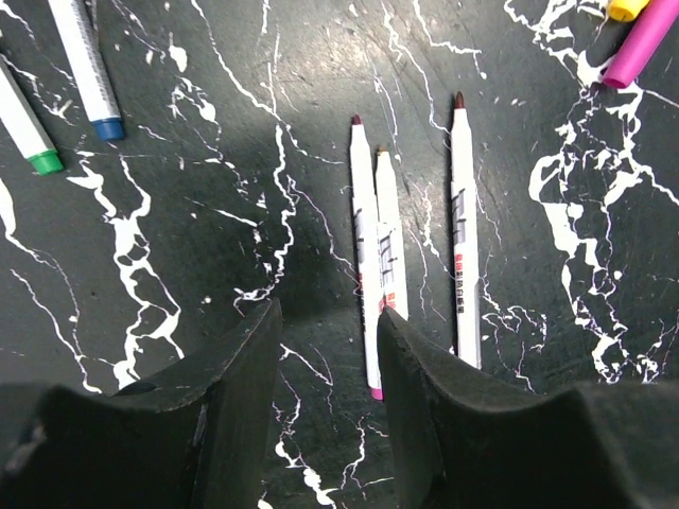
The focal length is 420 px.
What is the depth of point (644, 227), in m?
0.20
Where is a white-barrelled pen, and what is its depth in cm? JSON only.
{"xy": [364, 200], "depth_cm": 17.6}
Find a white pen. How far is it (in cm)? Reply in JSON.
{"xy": [463, 186], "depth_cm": 17.5}
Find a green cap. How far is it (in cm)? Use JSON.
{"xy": [46, 163], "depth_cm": 15.8}
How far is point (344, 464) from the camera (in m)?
0.23
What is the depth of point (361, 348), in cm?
20.4
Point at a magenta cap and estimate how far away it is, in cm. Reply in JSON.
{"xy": [654, 23], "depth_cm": 16.0}
